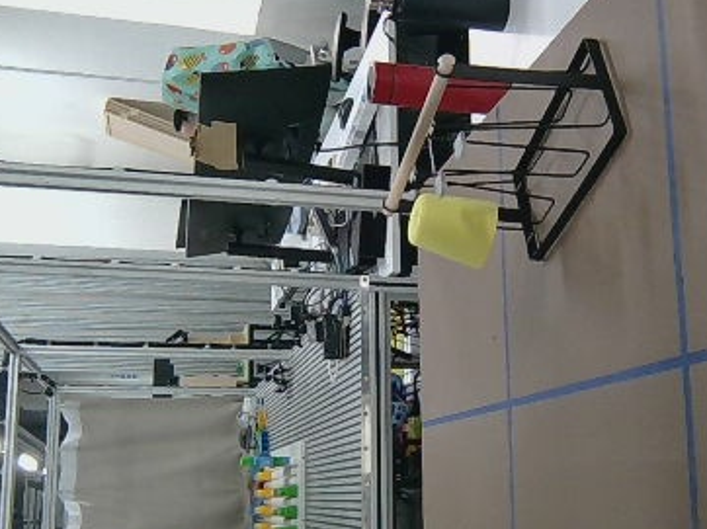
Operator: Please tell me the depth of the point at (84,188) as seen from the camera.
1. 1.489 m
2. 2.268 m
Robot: 1
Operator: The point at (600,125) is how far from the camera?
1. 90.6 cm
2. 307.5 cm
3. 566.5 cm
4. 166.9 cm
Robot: 1
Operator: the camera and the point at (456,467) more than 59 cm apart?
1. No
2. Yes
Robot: 2
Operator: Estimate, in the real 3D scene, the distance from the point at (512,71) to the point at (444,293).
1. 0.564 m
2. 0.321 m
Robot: 1
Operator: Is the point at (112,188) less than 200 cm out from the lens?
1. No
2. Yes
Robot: 2
